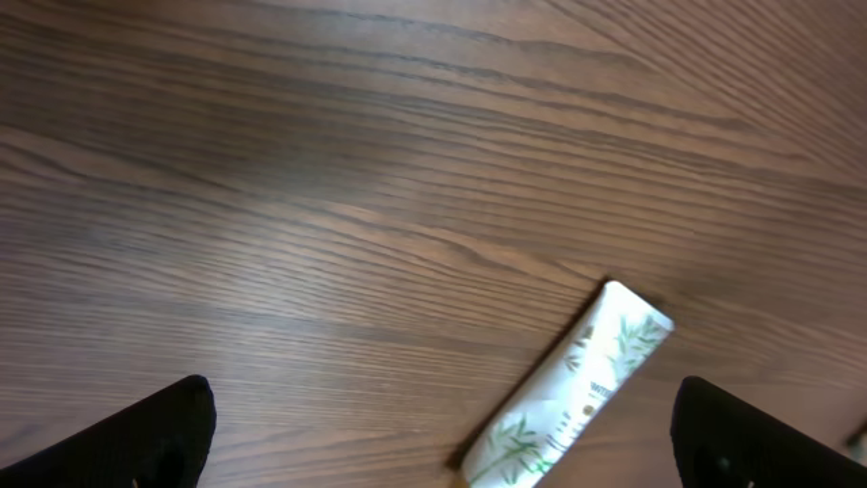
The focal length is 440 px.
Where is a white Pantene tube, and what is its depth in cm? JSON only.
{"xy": [621, 330], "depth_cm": 31.1}
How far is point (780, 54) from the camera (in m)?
0.252
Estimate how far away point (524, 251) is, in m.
0.270
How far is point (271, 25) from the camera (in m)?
0.174
